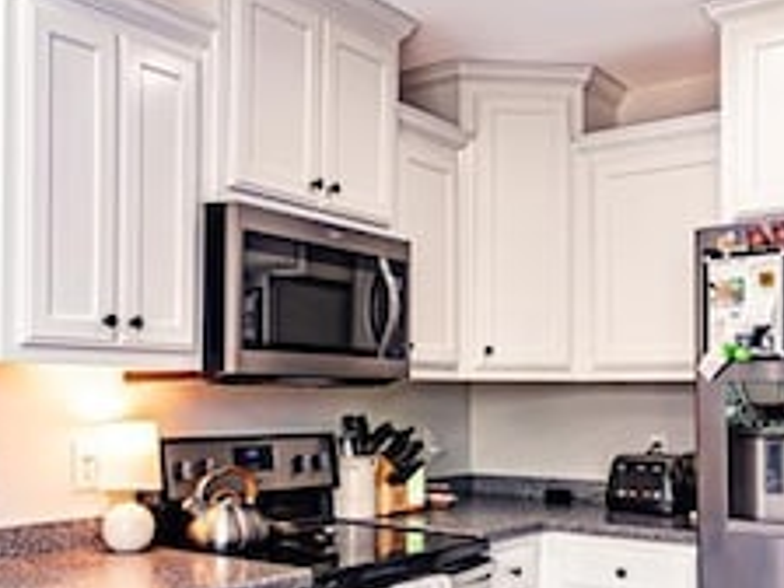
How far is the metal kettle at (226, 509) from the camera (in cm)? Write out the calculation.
Endpoints: (186, 524), (271, 524)
Actual span ≈ 21.3 cm
Apparent span = 271 - 186 = 85 px
Focal length ≈ 1020 px
Depth = focal length * actual span / apparent span = 1020 * 21.3 / 85 = 255.6 cm
